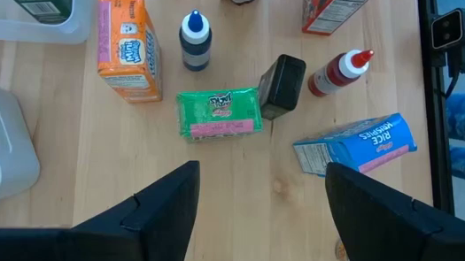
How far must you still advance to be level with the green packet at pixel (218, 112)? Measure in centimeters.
approximately 13.5 cm

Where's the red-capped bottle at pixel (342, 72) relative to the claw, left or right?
right

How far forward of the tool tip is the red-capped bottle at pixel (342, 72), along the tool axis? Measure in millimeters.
approximately 214 mm

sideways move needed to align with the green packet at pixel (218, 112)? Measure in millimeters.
left: 25 mm

